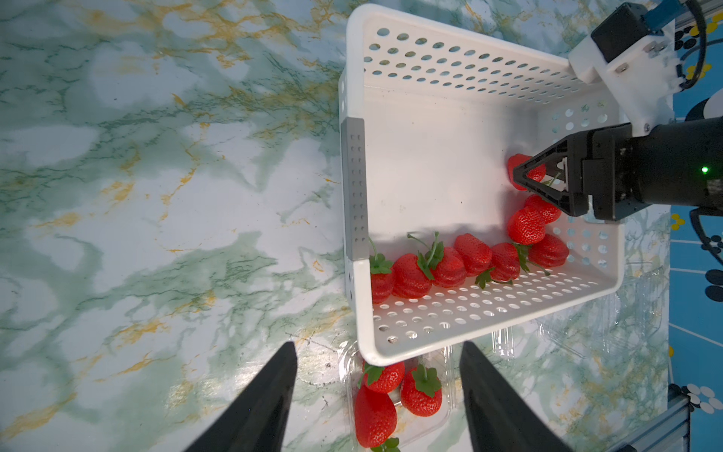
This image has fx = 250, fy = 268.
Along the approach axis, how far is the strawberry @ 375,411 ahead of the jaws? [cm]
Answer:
Looks like 6.4 centimeters.
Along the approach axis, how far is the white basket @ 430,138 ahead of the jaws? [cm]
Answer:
Looks like 21.0 centimeters.
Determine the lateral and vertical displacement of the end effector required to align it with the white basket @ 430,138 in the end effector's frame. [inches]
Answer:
Move the gripper 2.4 inches to the right and 1.3 inches up.
